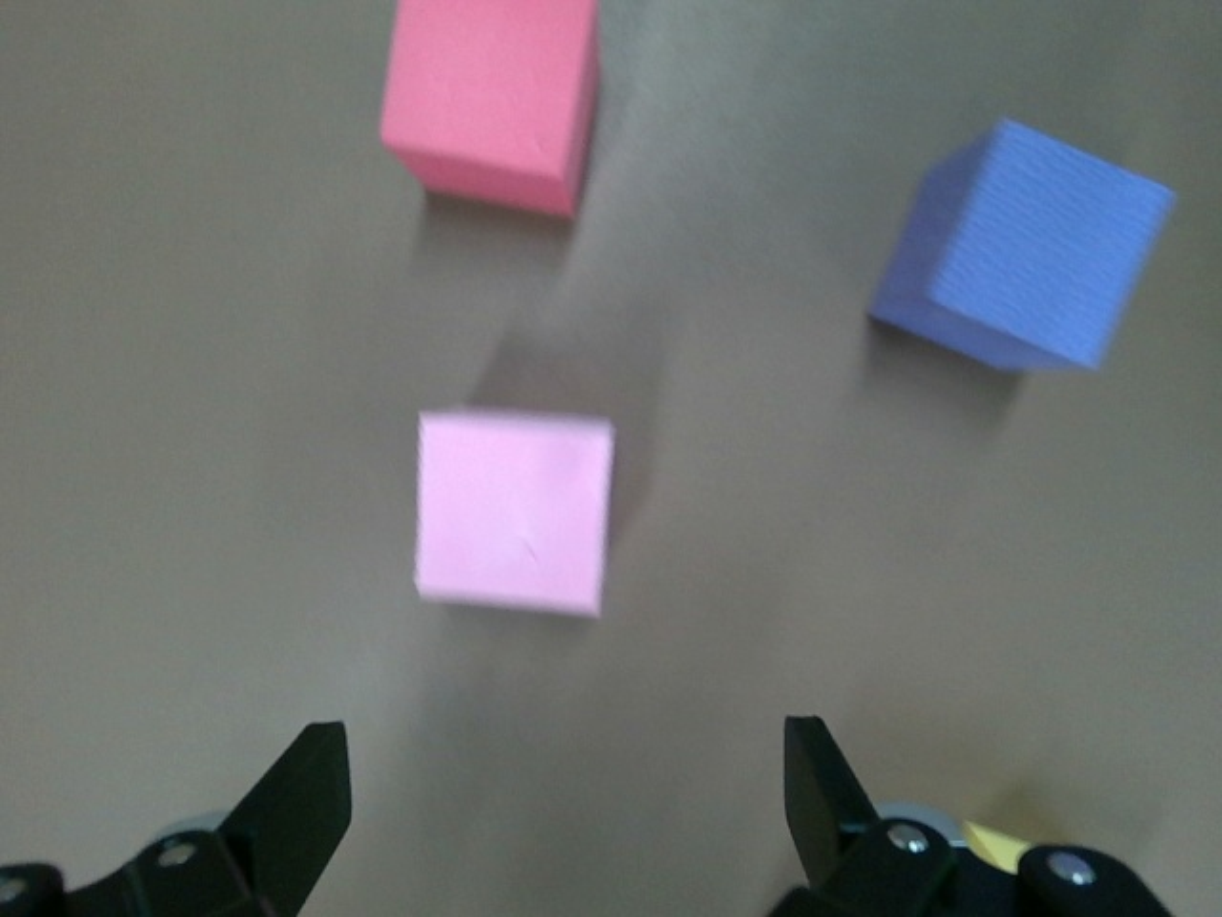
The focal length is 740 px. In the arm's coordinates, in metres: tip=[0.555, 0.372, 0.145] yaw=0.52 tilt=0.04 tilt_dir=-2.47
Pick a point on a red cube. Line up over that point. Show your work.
Red cube: at (493, 102)
Going straight down, the gripper lands at: (591, 608)
Gap right in the picture ~ -0.028 m
Gap up in the picture ~ 0.164 m
Picture right, in the arm's axes = (cos(yaw), sin(yaw)) = (cos(0.52), sin(0.52)) = (0.868, 0.497)
Picture up, in the arm's axes = (-sin(yaw), cos(yaw)) = (-0.497, 0.868)
Move = gap right * picture right + gap up * picture up = -0.028 * (0.868, 0.497) + 0.164 * (-0.497, 0.868) = (-0.106, 0.128) m
Target = tip + move = (0.555, 0.372) + (-0.106, 0.128) = (0.449, 0.500) m
Distance to move = sqrt((-0.106)**2 + 0.128**2) = 0.166 m
Lined up before the move (within 0.02 m)? 0.166 >= 0.02, so no
